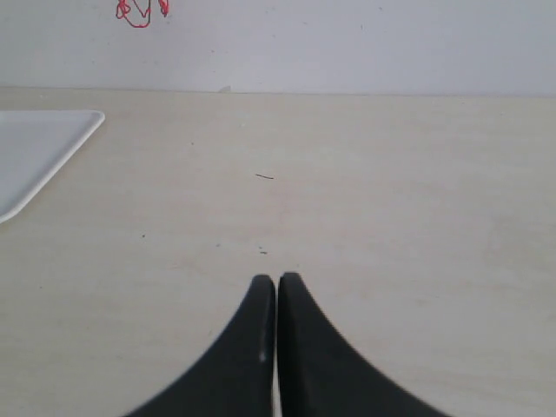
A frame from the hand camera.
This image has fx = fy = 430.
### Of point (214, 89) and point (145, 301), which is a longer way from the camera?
point (214, 89)

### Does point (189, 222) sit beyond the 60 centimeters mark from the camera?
no

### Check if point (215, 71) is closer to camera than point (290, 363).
no

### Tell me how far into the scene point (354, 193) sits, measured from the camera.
44.2 centimeters

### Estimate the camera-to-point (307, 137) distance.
54.6 centimeters

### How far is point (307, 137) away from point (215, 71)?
21.2 centimeters

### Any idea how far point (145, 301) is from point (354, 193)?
22.7 centimeters

